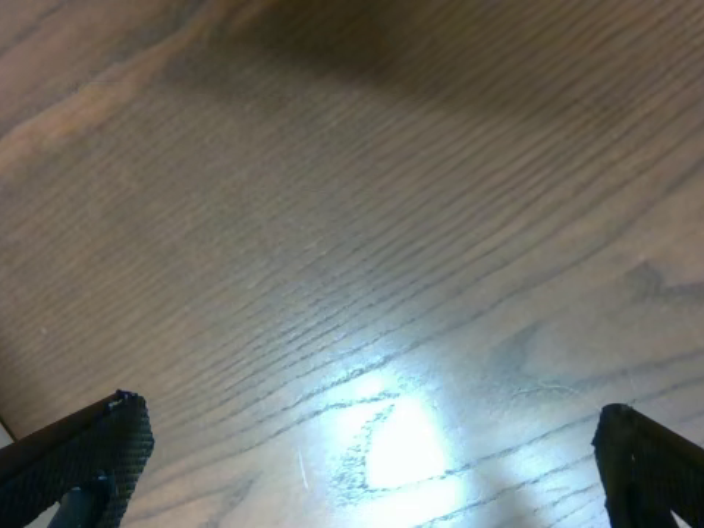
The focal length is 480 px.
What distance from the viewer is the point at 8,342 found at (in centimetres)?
23.9

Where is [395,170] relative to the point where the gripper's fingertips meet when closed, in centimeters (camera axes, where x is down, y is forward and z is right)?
(-7.5, 11.4, 1.6)

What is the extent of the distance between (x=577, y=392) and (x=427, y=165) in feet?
0.424

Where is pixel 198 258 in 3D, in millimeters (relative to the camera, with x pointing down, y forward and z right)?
(-2, 224, -71)

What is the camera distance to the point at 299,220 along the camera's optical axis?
8.52 inches

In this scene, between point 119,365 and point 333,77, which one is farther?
point 119,365

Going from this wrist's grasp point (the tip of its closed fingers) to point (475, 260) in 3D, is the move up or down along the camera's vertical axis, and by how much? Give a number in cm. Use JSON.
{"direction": "up", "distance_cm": 3.6}

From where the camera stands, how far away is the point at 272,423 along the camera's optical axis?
0.780 feet

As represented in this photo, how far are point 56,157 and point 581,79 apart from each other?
0.767 ft

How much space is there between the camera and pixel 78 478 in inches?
3.06

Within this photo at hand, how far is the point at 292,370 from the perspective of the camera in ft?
0.759

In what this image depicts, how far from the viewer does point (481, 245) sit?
0.697 ft

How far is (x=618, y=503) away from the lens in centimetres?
8.6

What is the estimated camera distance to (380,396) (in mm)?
231

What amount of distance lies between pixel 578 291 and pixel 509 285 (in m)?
0.032

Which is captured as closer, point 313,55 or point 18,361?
point 313,55

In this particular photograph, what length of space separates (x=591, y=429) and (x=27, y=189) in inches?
11.42

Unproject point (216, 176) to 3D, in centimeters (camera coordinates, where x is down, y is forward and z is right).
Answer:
(-3.9, 21.5, -6.1)

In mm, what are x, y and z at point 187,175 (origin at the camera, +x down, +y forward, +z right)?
(-40, 216, -74)

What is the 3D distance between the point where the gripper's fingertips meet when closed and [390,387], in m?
0.138

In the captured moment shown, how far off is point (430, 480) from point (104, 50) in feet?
0.823

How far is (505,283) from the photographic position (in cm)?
21.5

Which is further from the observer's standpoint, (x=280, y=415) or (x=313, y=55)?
(x=280, y=415)

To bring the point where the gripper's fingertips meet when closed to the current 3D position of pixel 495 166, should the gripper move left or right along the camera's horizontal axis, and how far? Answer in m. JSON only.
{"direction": "right", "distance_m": 0.059}

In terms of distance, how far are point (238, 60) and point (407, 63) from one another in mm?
72
